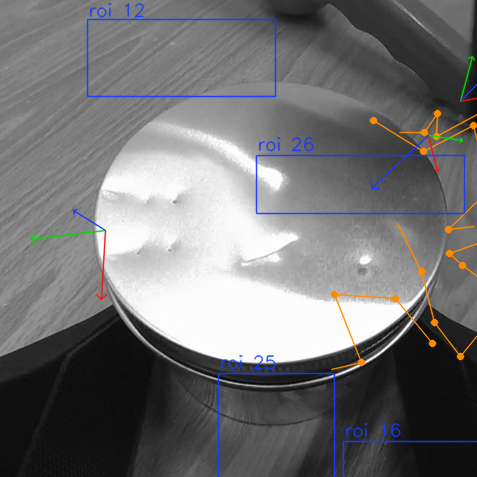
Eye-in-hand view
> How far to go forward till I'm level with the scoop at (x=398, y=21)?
0.140 metres
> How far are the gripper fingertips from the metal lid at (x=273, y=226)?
0.059 metres
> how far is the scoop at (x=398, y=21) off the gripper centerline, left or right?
0.060 metres right
